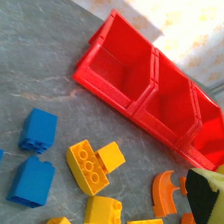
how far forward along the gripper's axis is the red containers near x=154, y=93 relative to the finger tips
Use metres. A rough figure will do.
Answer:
Looking down the gripper's axis, the fingertips are behind the red containers near x=154, y=93 by 0.23 metres.
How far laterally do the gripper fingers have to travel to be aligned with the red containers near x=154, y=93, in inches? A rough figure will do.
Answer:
The arm's lateral step to align the jaws with the red containers near x=154, y=93 is 4 inches right.
